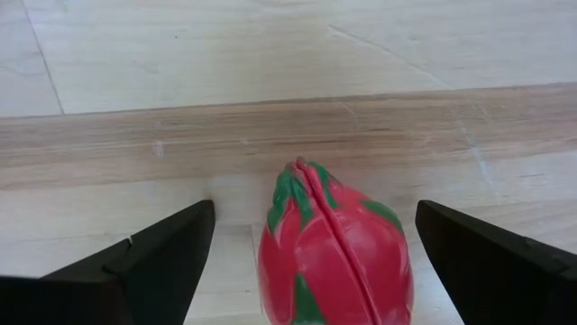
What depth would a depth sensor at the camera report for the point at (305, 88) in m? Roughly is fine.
0.09
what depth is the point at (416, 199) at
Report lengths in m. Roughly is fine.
0.11
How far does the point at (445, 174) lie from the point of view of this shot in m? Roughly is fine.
0.11
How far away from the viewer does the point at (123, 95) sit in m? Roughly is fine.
0.09
